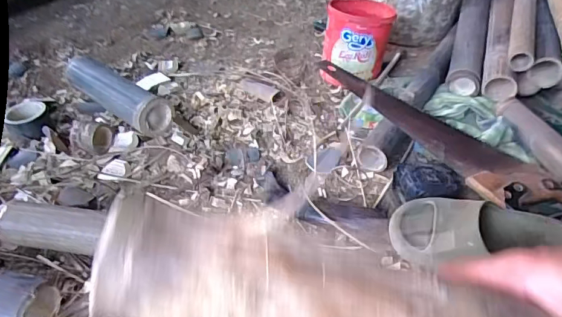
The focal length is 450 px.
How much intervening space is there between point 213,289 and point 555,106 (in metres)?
0.939

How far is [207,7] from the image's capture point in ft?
4.185

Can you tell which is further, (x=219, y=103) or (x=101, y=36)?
(x=101, y=36)

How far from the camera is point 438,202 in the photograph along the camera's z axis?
617 millimetres

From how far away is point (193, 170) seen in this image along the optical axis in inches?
28.35

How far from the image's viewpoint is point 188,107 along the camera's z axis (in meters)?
0.836

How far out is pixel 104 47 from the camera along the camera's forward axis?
3.620 feet

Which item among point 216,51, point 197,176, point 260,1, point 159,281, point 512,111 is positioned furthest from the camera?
point 260,1

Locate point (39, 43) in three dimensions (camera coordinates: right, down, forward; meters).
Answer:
(-0.597, -0.285, 1.106)

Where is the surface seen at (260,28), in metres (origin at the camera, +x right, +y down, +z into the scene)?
(-0.053, -0.336, 1.160)

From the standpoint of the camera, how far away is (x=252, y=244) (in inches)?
8.62

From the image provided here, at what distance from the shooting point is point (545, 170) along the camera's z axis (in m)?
0.715

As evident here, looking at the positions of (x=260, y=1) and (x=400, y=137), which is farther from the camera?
(x=260, y=1)

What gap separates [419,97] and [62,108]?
27.34 inches

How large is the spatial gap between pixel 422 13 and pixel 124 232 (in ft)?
3.355

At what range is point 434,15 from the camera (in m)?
1.088

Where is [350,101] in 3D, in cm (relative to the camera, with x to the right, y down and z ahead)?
(13.9, -11.3, 89.3)

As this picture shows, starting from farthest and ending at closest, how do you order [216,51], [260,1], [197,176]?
[260,1]
[216,51]
[197,176]

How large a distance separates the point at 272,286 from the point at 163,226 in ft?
0.199

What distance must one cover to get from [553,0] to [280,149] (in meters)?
0.662

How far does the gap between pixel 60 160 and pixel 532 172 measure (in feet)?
2.493

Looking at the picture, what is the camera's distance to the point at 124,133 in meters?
0.774
